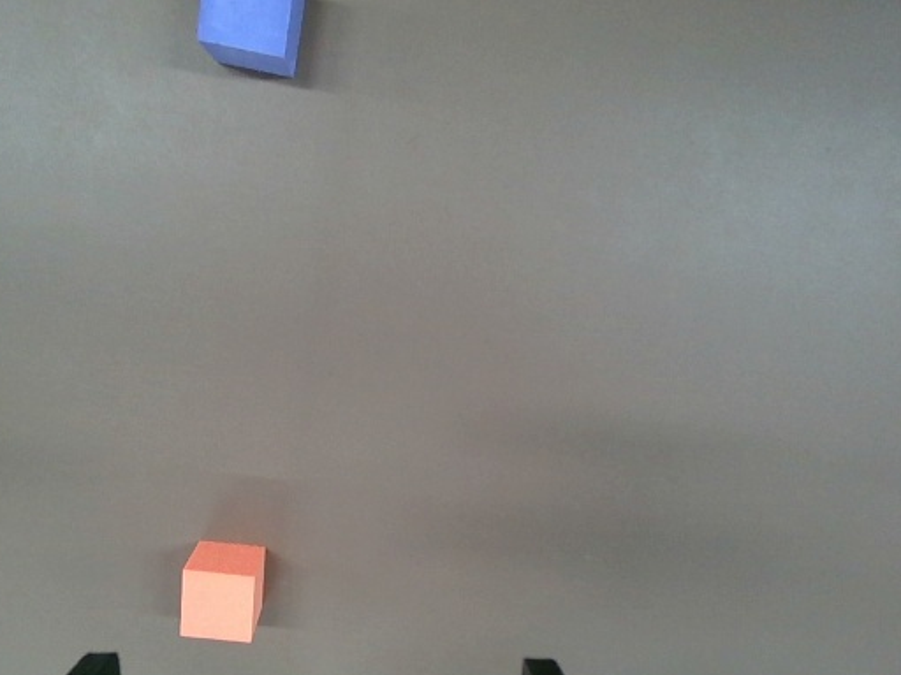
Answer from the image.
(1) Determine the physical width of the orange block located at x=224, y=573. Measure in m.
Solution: About 0.064 metres across.
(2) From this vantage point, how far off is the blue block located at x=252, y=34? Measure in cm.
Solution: It's 45.3 centimetres away.
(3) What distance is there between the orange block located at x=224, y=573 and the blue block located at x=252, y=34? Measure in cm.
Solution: About 40.0 centimetres.
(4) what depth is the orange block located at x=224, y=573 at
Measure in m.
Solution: Depth: 0.555 metres.
